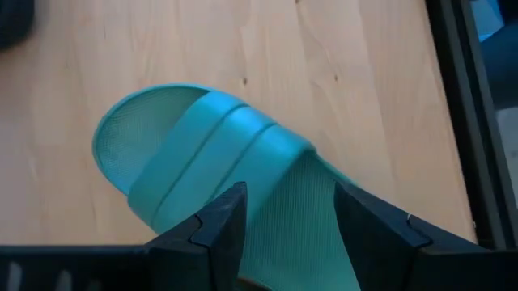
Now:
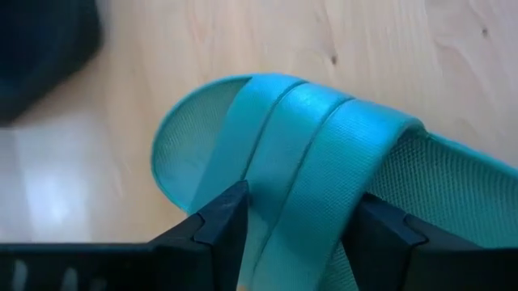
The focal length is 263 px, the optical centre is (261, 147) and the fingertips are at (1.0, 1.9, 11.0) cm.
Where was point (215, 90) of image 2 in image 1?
[160, 93]
